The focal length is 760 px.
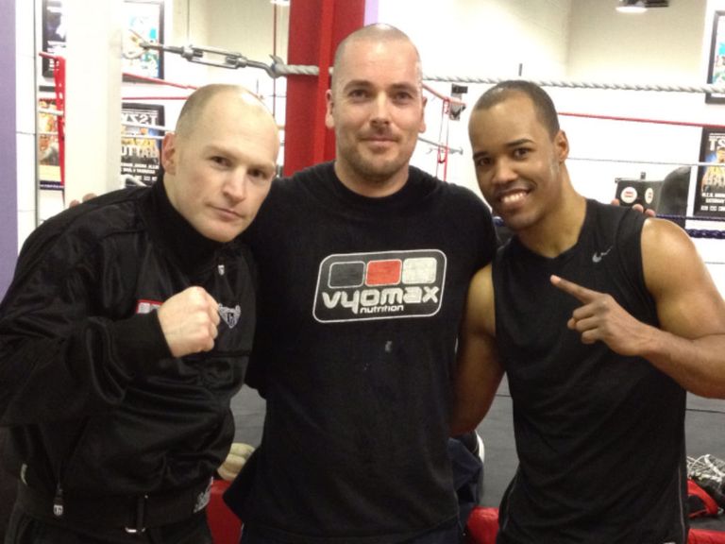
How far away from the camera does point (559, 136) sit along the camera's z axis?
138 centimetres

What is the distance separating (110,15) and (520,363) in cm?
111

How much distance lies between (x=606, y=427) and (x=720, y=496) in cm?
85

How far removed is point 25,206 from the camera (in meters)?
2.67

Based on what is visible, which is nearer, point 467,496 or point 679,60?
point 467,496

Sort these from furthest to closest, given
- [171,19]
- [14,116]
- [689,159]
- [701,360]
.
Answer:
[689,159] > [171,19] > [14,116] > [701,360]

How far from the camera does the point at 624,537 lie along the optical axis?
49.1 inches

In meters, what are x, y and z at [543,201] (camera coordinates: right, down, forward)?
(0.31, -0.12, 1.32)

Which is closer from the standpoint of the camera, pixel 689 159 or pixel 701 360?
pixel 701 360

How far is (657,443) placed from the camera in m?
1.27

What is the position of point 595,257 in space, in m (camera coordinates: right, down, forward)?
(0.39, -0.02, 1.28)

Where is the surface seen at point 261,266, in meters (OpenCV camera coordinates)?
(-0.17, -0.01, 1.31)

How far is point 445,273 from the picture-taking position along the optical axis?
1.34 meters

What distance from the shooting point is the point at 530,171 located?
1315 millimetres

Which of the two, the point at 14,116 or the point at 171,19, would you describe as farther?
the point at 171,19

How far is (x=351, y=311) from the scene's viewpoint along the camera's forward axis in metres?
1.28

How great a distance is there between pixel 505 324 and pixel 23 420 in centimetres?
78

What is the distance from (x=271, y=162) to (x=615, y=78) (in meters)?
7.87

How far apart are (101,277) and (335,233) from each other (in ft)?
1.36

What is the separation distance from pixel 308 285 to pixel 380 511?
40 cm

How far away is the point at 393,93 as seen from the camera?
1.29 metres

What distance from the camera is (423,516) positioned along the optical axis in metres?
1.28

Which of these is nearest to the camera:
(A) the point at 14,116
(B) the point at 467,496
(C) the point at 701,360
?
(C) the point at 701,360
